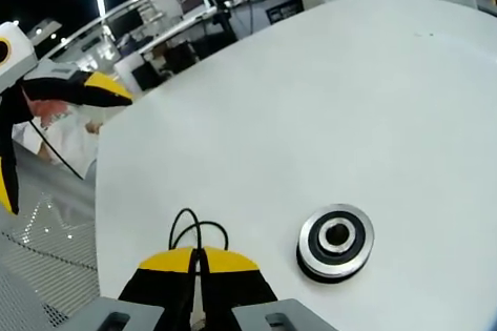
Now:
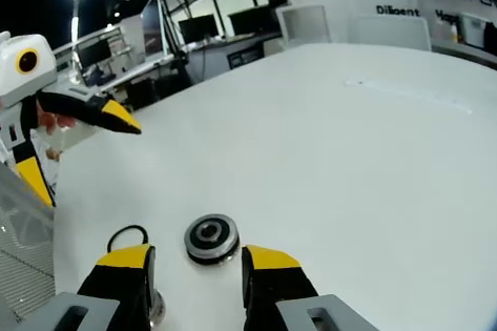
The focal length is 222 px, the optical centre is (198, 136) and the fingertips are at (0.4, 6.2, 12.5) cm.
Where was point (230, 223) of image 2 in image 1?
[365, 221]
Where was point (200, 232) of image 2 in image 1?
[324, 235]
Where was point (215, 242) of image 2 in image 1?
[346, 253]
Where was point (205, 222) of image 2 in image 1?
[331, 218]
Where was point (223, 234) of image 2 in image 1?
[357, 241]
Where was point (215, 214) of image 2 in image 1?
[341, 205]
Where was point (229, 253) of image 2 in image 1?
[360, 268]
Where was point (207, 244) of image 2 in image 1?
[334, 255]
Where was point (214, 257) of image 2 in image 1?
[341, 275]
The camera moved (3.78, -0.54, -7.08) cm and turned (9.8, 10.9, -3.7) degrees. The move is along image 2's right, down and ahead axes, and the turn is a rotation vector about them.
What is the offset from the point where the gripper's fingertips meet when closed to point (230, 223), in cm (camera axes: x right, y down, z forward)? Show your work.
Match in image 1: (365, 221)
Lens distortion: too large to triangulate
Depth ≈ 16.1 cm
Right of the camera ≈ 2.5 cm
Down from the camera ≈ 6.7 cm
From the fingertips = (right, down, depth) - fingertips = (2.5, 6.7, 16.1) - (0.4, 6.2, 12.5) = (2.1, 0.5, 3.6) cm
Between the fingers? no
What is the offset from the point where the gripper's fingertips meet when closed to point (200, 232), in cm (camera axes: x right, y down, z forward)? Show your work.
Match in image 1: (324, 235)
Lens distortion: too large to triangulate
Depth ≈ 15.8 cm
Right of the camera ≈ 0.1 cm
Down from the camera ≈ 7.3 cm
From the fingertips = (right, down, depth) - fingertips = (0.1, 7.3, 15.8) - (0.4, 6.2, 12.5) = (-0.3, 1.1, 3.3) cm
Between the fingers? no
